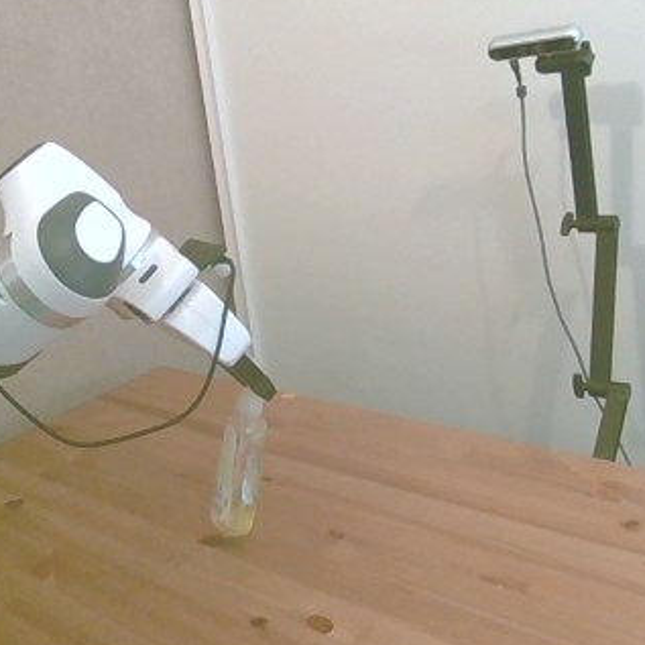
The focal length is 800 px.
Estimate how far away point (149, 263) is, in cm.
74.6
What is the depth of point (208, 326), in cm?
72.5
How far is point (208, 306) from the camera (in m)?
0.72
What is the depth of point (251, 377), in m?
0.84
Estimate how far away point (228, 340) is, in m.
0.73
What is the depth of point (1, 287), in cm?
65.2
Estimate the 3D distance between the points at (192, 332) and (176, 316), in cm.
2.1
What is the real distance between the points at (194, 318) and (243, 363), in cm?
12.7
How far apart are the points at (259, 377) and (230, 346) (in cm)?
12.2
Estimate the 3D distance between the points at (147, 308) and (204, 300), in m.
0.05
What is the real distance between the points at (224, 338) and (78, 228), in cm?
16.8
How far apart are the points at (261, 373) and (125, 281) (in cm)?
18.8
